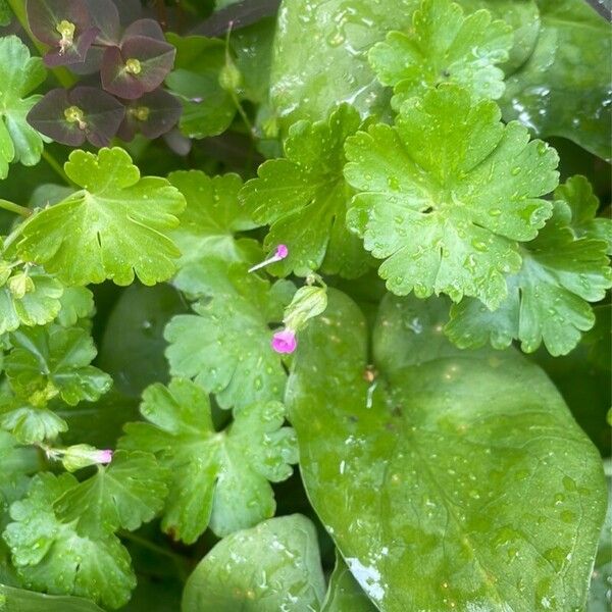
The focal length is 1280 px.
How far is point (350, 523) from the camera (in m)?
0.260
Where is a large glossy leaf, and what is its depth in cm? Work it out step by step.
Position in the image: (444, 466)
Opposite edges: (306, 332), (581, 601)
Size in the image = √((581 − 306)² + (601 − 332)²) = 385 px
Real size ≈ 7.9 cm
Distance from the camera = focal length × real size / size in the image = 1280 × 7.9 / 385 = 26.3 cm
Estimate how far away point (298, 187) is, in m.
0.256
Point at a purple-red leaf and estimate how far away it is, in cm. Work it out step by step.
Position in the image: (78, 116)
Opposite edges: (28, 114), (122, 117)
Size in the image = √((122 − 28)² + (117 − 114)²) = 94 px
Real size ≈ 1.9 cm
Distance from the camera = focal length × real size / size in the image = 1280 × 1.9 / 94 = 25.9 cm
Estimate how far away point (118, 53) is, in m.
0.260
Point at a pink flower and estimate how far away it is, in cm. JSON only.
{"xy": [272, 259], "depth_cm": 25.6}
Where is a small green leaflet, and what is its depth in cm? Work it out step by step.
Position in the image: (449, 196)
Opposite edges: (439, 88), (459, 300)
Size in the image = √((459 − 439)² + (300 − 88)²) = 213 px
Real size ≈ 4.1 cm
Distance from the camera = focal length × real size / size in the image = 1280 × 4.1 / 213 = 24.6 cm
